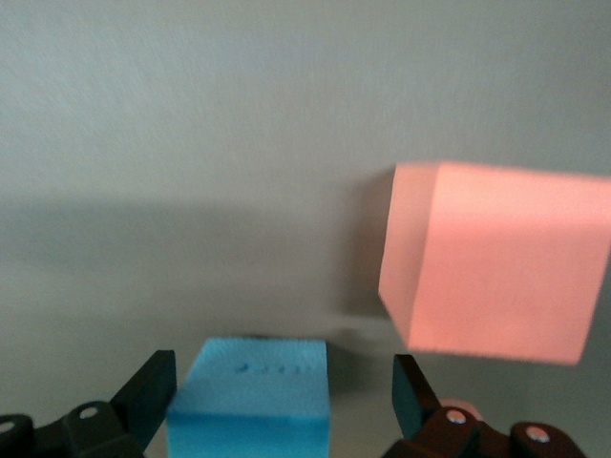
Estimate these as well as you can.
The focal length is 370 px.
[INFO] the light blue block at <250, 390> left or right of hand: left
